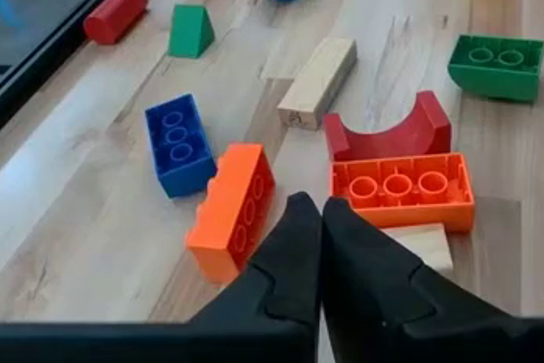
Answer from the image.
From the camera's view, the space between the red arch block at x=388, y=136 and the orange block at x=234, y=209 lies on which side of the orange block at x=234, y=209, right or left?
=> right
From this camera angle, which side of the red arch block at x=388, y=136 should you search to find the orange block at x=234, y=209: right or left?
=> left
